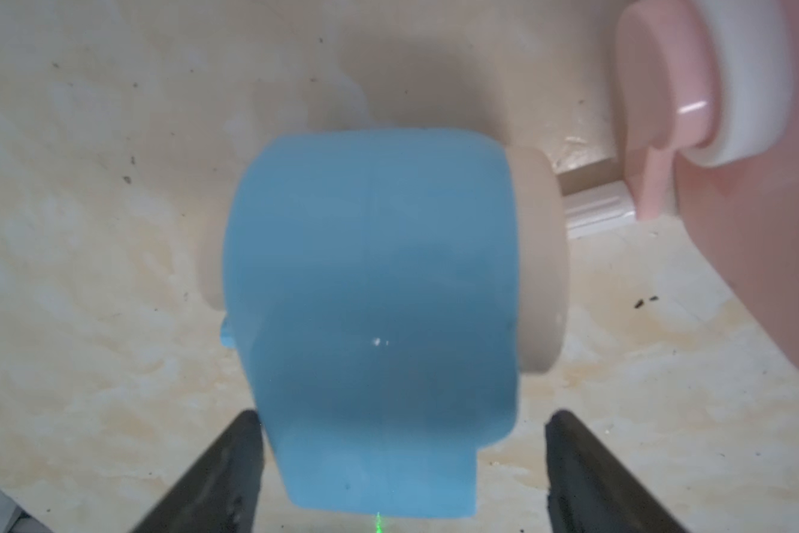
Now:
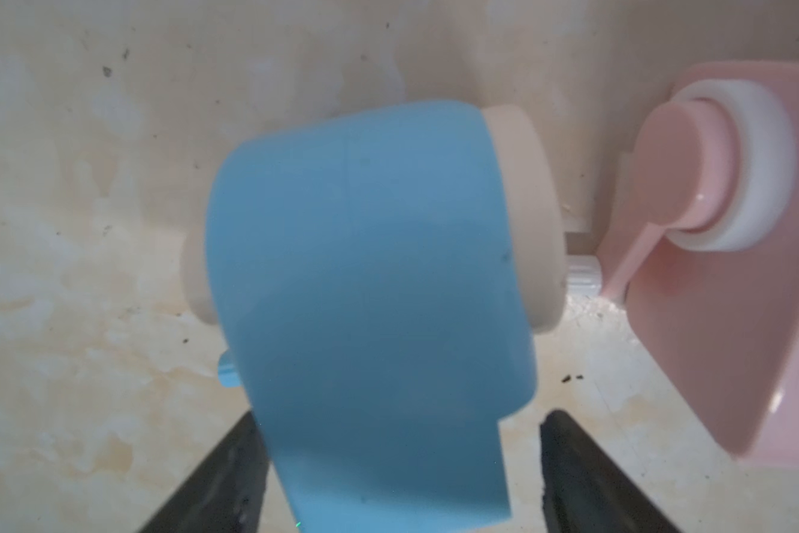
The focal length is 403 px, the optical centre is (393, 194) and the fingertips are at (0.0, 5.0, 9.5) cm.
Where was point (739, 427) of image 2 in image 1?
out of view
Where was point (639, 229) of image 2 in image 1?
[645, 155]
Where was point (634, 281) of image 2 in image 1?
[680, 187]
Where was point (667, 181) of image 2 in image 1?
[650, 101]
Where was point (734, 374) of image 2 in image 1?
[788, 295]
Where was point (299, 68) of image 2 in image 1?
[263, 113]
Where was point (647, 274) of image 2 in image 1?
[688, 179]
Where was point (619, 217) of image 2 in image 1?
[632, 135]
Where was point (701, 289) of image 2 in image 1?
[739, 197]
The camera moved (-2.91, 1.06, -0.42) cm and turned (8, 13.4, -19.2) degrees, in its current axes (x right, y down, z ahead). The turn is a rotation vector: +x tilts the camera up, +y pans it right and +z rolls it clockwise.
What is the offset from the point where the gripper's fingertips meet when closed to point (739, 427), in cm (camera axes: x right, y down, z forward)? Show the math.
In image 1: out of view, so can't triangulate
Depth by eye ≈ 7.8 cm
Right of the camera ≈ 6.8 cm
Down from the camera ≈ 4.2 cm
Offset = (right, down, depth) - fingertips = (6.8, 4.2, 7.8) - (0.0, 5.0, 9.5) = (6.8, -0.8, -1.7) cm
Between the fingers? no
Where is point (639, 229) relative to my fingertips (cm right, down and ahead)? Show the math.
In image 1: (645, 155)
Lens distortion: small
Corrected for the turn = (645, 155) rotated by (-8, -13.4, 19.2) degrees = (522, 274)
Shift in x = 522 - 639 = -117 px
Pixels from centre = 522 - 393 = 129 px
Depth = (focal length × move right - pixels from centre × move ahead) / shift = (403 × (-2.91) - 129 × (-0.42)) / (-117) = (-1172.73 - (-54.18)) / (-117) = -1118.55 / (-117) = 9.6 cm
Right of the camera = (x - centre x) × depth / focal length = (639 - 393) × 9.6 / 403 = 5.9 cm
Down from the camera = (y - centre y) × depth / focal length = (229 - 194) × 9.6 / 403 = 0.8 cm
Offset = (right, down, depth) - fingertips = (5.9, 0.8, 9.6) - (0.0, 5.0, 9.5) = (5.9, -4.2, 0.1) cm
Between the fingers? no
